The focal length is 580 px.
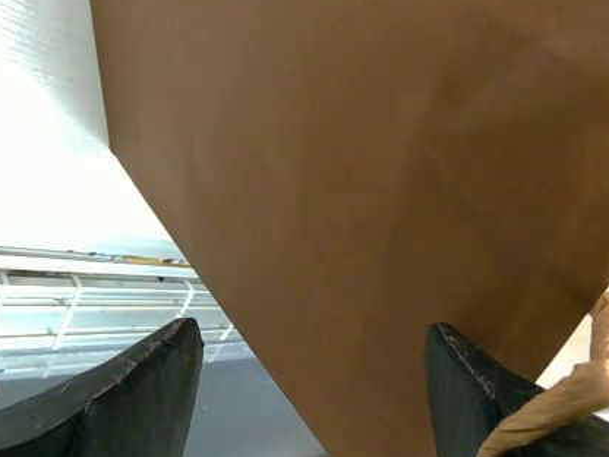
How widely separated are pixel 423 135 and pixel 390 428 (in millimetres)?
93

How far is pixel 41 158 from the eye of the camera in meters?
0.34

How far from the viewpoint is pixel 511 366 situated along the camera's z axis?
122mm

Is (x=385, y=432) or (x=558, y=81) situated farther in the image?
(x=385, y=432)

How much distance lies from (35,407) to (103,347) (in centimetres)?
40.4

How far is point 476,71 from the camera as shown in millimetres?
109

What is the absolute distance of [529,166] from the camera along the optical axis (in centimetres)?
10.5

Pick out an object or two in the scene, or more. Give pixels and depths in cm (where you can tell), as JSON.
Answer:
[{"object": "bag wall", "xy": [432, 134], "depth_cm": 12.2}, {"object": "cord handle", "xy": [562, 396]}]

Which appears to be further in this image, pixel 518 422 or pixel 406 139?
pixel 406 139

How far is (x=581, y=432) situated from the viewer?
2.88 inches

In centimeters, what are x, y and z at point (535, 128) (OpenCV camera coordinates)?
(4.1, -1.8, 10.2)

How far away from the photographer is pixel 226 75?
19.3 centimetres

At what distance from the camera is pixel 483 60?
107 mm

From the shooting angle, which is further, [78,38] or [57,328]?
[57,328]

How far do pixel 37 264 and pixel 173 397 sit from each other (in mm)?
298

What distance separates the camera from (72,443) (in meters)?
0.08

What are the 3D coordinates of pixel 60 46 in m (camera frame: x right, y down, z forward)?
(-0.123, -0.092, 0.302)

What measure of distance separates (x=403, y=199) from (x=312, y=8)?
52mm
